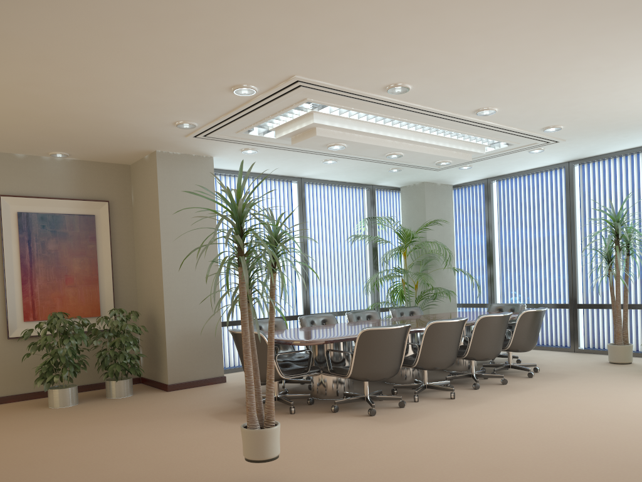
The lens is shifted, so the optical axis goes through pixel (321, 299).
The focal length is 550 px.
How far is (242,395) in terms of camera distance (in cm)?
655

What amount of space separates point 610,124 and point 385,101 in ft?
10.2

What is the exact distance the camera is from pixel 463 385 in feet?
21.6

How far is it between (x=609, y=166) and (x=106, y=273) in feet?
24.7

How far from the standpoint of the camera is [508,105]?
18.8 ft

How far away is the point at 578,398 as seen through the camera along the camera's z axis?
5.65 metres

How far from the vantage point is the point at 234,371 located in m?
8.35

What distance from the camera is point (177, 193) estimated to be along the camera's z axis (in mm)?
7105

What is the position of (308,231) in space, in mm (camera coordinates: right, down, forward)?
(-207, -1148, 9349)

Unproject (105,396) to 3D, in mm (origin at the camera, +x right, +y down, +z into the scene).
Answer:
(-2684, 1201, 6891)

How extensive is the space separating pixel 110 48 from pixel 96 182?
12.2 feet

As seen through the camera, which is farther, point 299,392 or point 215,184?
point 215,184

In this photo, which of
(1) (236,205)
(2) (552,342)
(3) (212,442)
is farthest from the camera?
(2) (552,342)

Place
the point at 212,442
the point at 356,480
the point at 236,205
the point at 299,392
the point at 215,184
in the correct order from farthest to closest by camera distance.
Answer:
the point at 215,184, the point at 299,392, the point at 212,442, the point at 356,480, the point at 236,205

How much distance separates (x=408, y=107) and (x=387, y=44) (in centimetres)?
154

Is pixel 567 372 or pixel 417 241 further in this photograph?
pixel 417 241

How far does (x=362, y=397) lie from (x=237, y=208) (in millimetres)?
2903

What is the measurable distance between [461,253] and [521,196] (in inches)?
62.3

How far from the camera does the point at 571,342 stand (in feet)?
29.2

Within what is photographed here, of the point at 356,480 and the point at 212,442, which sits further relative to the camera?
the point at 212,442

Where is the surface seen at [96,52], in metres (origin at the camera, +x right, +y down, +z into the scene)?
(-1.64, -1.80, 4.03)

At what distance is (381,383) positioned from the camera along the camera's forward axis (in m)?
6.92

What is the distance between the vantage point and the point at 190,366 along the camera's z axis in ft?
23.6
